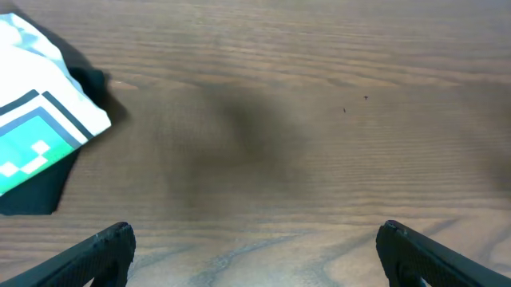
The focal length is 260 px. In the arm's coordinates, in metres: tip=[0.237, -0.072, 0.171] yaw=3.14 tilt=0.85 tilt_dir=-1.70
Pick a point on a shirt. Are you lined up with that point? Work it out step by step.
Shirt: pixel (40, 128)
Going straight down, the gripper lands at: (231, 243)
Gap right in the image ≈ -0.162 m
Gap up in the image ≈ 0.085 m
Image right, in the arm's axes = (cos(yaw), sin(yaw)) = (cos(3.14), sin(3.14)) = (-1.000, 0.002)
Image up, in the arm's axes = (-sin(yaw), cos(yaw)) = (-0.002, -1.000)
Move = gap right × image right + gap up × image up = -0.162 × (-1.000, 0.002) + 0.085 × (-0.002, -1.000) = (0.162, -0.085) m
New position = tip + move = (0.237, -0.072) + (0.162, -0.085) = (0.399, -0.157) m
Length of the move = √(0.162² + (-0.085)²) = 0.183 m
Lined up (within 0.02 m)? 0.183 ≥ 0.02, so no
